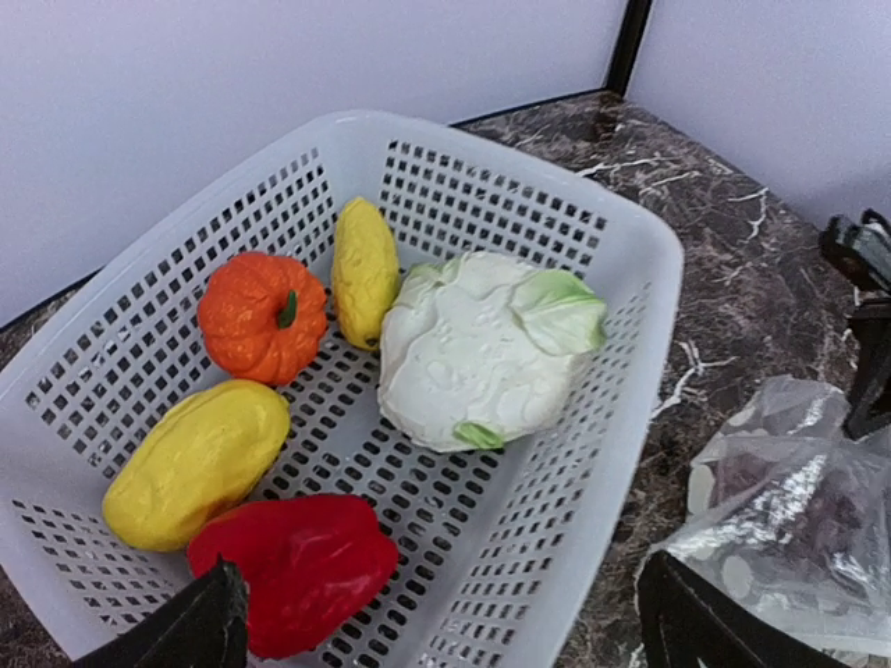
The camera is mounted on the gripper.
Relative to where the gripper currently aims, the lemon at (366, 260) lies 5 centimeters to the left and 1 centimeter up.
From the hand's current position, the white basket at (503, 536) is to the right.
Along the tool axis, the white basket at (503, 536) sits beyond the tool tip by 10 centimeters.
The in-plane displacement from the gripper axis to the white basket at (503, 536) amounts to 3 centimeters to the right and 9 centimeters down.
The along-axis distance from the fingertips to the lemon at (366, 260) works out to 23 centimeters.
